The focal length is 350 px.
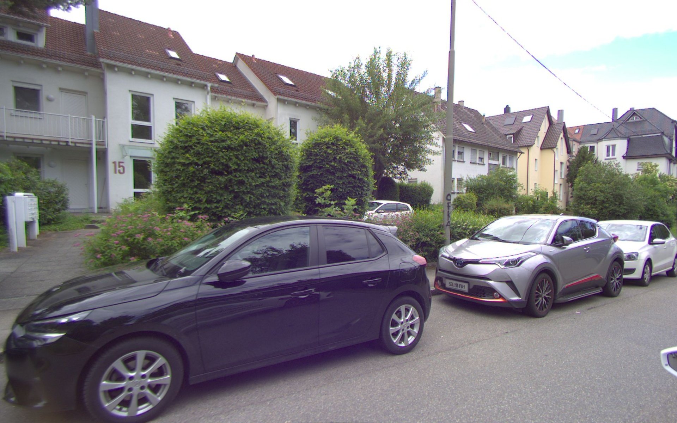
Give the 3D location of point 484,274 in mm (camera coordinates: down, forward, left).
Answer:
(860, 5181, -2140)

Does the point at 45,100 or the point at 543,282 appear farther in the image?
the point at 45,100

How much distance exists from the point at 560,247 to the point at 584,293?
4.65 feet

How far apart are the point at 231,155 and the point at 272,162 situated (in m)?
0.89

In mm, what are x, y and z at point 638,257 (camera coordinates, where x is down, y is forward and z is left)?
(928, 7800, -6674)

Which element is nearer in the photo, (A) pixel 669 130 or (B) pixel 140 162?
(B) pixel 140 162

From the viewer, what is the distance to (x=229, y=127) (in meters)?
6.96

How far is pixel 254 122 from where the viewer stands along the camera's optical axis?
7216 mm

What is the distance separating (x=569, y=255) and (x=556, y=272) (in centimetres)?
50

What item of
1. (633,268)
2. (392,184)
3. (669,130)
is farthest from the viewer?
(669,130)

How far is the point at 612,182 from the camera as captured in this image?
22.3 metres

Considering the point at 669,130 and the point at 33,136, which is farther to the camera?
the point at 669,130

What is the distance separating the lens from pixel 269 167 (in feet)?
24.4

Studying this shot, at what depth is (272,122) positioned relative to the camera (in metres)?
7.74

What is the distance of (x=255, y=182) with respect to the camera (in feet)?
23.5

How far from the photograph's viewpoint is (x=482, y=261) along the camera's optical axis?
526 centimetres

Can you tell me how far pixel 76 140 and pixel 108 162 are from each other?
1467mm

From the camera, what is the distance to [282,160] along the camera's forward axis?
25.6ft

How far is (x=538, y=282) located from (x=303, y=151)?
6535mm

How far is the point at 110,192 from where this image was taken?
48.2ft

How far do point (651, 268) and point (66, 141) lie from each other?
21.1 meters

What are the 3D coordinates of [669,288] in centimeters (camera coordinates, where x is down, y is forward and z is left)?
(144, 699, -660)

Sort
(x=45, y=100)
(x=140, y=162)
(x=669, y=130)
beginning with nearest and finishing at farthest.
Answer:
(x=45, y=100) → (x=140, y=162) → (x=669, y=130)
